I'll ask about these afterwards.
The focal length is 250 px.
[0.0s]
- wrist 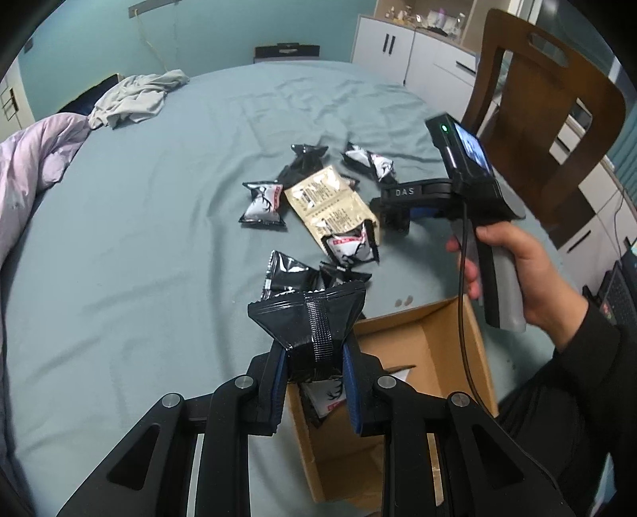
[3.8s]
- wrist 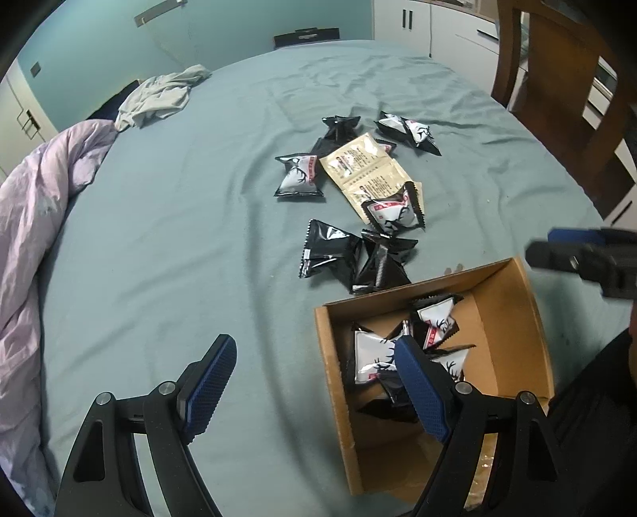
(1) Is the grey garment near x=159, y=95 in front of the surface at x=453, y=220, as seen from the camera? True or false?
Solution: false
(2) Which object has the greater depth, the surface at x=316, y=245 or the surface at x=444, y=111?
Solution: the surface at x=444, y=111
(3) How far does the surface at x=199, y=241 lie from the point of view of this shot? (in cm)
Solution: 26.9 centimetres
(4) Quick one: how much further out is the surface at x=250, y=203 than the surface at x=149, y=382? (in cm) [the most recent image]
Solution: 7.9 centimetres
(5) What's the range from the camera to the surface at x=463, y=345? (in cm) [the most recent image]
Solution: 19.9 centimetres
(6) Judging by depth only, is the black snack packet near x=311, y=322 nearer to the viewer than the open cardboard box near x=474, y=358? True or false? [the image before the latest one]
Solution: true
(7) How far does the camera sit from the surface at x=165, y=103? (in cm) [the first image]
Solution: 46.1 centimetres
